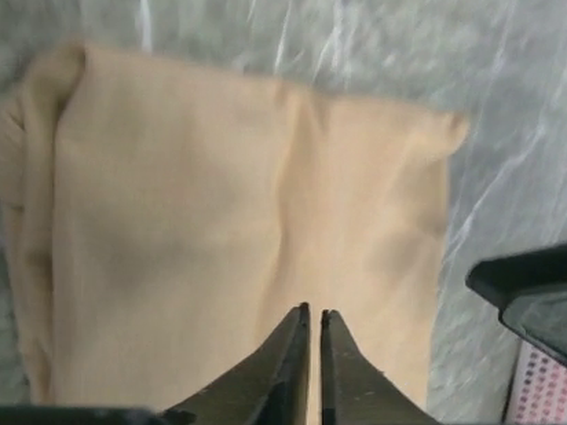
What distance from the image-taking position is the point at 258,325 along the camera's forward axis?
0.724 feet

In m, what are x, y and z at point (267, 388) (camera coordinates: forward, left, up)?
(0.088, 0.003, -0.029)

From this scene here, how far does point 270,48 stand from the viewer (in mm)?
227

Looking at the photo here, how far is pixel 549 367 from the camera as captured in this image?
51.5cm

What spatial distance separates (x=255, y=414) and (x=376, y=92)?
0.765ft

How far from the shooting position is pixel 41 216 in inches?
6.52

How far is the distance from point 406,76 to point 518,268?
0.409ft

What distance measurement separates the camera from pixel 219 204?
0.646 feet

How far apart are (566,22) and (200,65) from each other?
0.386 metres

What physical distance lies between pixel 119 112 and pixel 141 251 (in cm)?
4.4

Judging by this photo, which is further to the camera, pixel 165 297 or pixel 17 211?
pixel 165 297

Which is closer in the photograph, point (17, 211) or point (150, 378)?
point (17, 211)

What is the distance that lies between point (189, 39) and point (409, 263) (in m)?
0.171

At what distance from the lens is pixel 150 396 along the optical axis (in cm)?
19.3

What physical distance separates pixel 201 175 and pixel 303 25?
0.293 ft

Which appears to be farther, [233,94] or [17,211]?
[233,94]

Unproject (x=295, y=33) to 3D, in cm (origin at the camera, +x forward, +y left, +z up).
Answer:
(23.5, -0.6, 7.5)

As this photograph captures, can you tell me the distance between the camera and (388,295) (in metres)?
0.295

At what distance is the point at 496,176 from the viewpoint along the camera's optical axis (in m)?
0.417

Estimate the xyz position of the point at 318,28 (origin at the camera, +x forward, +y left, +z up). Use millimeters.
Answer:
(243, -16, 81)

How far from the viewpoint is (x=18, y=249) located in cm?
17.0

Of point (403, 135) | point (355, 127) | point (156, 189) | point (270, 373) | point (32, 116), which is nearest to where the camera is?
point (270, 373)

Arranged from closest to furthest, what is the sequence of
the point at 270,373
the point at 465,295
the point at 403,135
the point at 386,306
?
the point at 270,373
the point at 403,135
the point at 386,306
the point at 465,295
